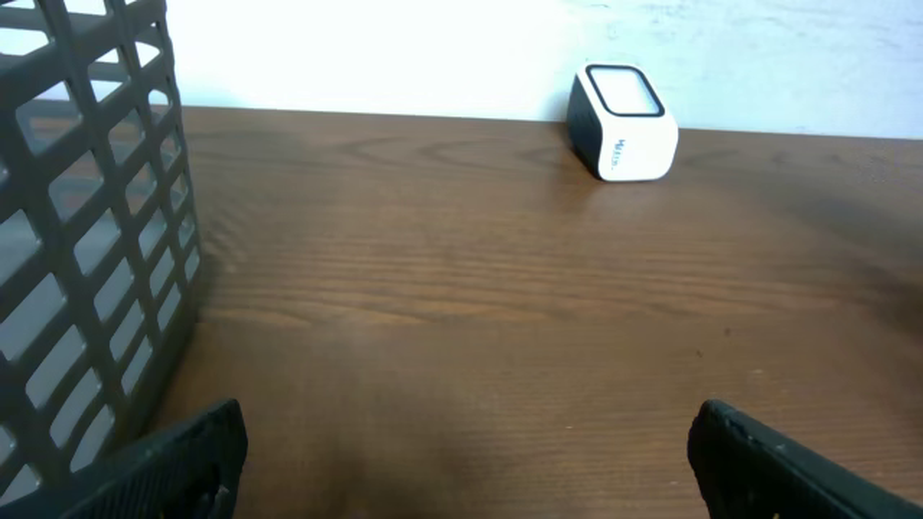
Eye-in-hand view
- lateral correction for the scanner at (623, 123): Right.
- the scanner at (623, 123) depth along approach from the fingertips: 0.400 m.
